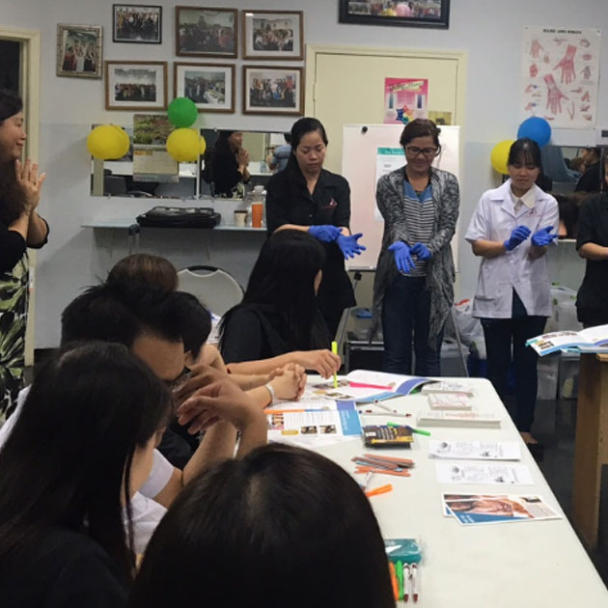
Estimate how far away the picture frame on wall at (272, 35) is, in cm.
643.4
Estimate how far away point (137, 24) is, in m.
6.379
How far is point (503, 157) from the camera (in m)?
6.434
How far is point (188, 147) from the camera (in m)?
6.270
